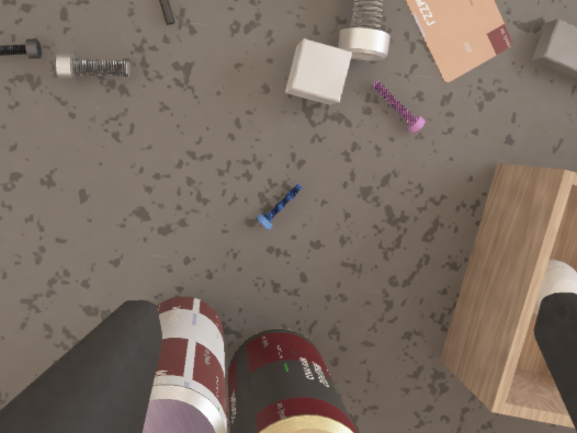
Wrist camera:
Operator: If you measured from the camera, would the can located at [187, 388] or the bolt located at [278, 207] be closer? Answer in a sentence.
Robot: The can is nearer the lens.
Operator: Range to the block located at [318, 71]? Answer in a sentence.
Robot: The camera is 12.4 inches from the block located at [318, 71].
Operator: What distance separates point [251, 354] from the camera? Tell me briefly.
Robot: About 13.1 inches.
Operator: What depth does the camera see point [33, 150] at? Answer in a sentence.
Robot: The camera is 12.9 inches from point [33, 150].
